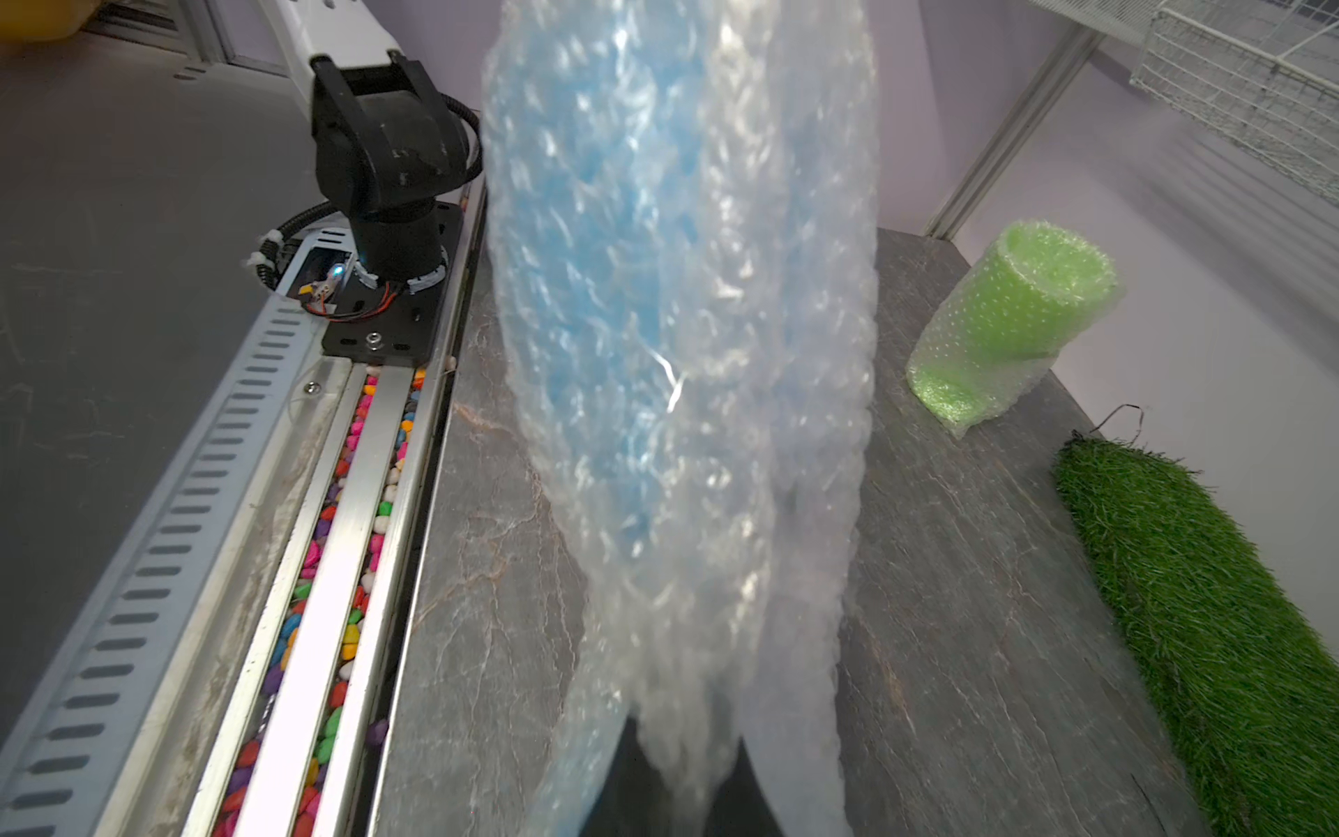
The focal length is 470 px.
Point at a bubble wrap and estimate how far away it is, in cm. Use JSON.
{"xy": [1039, 289], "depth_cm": 34.6}
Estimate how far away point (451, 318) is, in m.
0.396
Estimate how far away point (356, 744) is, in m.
0.227
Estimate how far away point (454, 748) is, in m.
0.233
